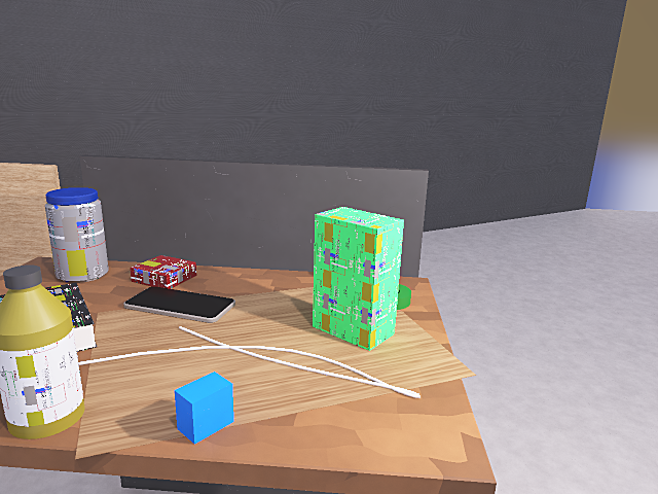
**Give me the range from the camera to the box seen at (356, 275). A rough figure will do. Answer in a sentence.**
I'd say 64 centimeters.

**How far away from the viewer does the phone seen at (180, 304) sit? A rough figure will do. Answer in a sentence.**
Its depth is about 76 centimeters.

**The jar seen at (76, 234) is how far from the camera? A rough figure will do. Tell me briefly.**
81 centimeters or so.

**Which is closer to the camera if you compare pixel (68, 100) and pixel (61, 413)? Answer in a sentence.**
It's pixel (61, 413).

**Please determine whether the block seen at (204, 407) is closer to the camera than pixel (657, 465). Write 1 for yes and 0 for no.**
1

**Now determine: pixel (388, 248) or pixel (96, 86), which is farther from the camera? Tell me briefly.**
Farther: pixel (96, 86)

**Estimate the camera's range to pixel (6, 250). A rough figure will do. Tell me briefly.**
179 centimeters or so.

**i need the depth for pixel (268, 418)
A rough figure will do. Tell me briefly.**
Roughly 52 centimeters.

